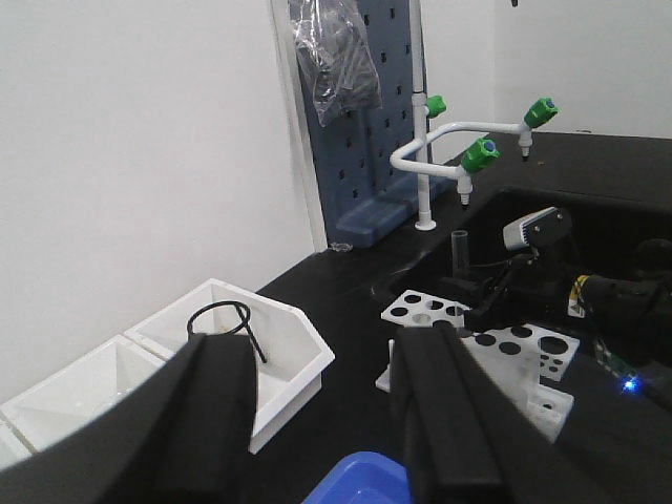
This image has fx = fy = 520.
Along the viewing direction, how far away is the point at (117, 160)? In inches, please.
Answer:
28
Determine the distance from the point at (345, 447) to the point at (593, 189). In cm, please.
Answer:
84
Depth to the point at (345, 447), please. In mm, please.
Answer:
610
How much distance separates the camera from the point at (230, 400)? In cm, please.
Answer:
9
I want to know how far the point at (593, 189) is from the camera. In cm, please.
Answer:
114
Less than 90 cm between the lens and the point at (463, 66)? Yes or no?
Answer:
No
